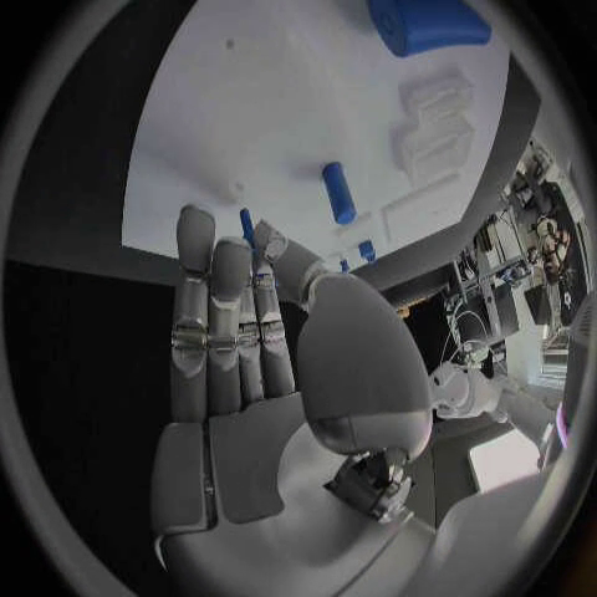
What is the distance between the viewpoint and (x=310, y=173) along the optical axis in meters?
0.122

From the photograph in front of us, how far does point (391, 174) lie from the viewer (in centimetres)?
13.2

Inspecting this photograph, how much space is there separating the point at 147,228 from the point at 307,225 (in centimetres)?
17.6

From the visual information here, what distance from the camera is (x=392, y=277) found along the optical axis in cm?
52.5

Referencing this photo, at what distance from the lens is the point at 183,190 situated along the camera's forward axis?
0.349 feet

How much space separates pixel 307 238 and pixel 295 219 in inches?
1.69

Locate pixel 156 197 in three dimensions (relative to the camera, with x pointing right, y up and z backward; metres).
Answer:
(-0.113, 0.066, -0.101)

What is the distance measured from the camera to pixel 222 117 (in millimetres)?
71

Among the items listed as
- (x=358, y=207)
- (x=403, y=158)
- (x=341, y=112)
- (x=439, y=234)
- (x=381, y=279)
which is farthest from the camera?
(x=381, y=279)

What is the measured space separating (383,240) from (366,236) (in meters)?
0.047

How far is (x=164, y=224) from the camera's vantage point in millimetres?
130

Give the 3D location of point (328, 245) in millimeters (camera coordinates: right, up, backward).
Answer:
(53, 61, -241)

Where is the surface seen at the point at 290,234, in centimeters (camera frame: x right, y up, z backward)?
(-0.3, 6.0, -19.5)

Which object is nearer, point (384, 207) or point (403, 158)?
point (403, 158)

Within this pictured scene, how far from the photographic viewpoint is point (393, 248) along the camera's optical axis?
291 mm

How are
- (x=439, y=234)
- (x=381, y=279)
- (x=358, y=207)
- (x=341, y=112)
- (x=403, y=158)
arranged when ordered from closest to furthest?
(x=341, y=112), (x=403, y=158), (x=358, y=207), (x=439, y=234), (x=381, y=279)

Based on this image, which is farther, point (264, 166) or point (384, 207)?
point (384, 207)

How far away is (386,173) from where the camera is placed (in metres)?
0.130

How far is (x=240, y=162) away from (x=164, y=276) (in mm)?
203

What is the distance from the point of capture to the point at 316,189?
14.0 centimetres

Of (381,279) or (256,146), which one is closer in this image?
(256,146)

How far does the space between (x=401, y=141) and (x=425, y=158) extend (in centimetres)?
4.1

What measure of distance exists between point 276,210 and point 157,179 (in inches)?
4.26
